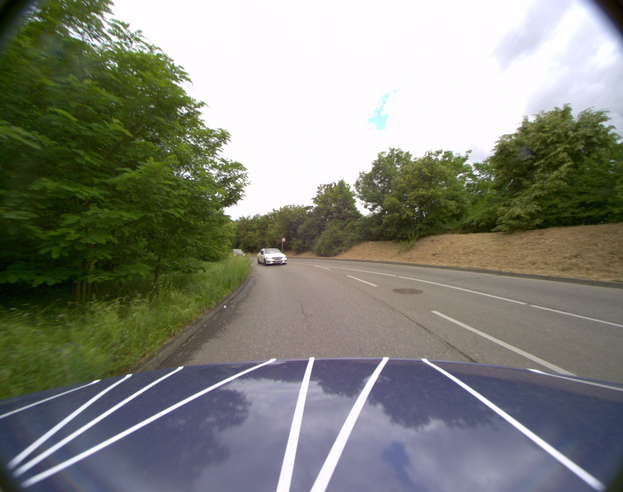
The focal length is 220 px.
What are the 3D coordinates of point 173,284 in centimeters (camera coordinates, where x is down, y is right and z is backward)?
(129, -499, -783)

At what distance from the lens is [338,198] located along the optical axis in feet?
92.8

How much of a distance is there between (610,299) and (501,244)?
7.04 metres

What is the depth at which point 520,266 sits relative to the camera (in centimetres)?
970

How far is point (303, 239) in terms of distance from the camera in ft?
106

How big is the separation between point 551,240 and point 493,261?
2.39 meters

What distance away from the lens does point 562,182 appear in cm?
1152

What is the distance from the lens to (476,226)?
48.7 ft

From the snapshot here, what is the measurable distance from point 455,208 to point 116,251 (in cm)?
1786

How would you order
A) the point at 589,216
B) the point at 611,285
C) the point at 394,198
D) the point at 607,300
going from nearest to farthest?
the point at 607,300
the point at 611,285
the point at 589,216
the point at 394,198

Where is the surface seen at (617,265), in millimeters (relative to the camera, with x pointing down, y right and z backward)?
(596, 10427, -7491)

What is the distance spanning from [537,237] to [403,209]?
751 cm

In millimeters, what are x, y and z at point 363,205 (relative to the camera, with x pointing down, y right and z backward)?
(-4607, 5448, -23380)

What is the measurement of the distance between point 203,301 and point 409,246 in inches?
612

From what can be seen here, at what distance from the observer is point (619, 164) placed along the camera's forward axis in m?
8.97

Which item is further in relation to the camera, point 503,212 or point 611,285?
point 503,212

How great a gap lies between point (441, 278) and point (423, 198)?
29.8ft

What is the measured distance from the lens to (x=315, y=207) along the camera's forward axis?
1325 inches

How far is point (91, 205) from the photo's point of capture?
340cm

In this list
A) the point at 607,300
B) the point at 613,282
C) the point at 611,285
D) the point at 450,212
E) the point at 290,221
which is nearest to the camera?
the point at 607,300

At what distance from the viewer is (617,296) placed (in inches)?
223

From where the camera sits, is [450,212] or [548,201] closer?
[548,201]

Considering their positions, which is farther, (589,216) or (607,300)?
(589,216)
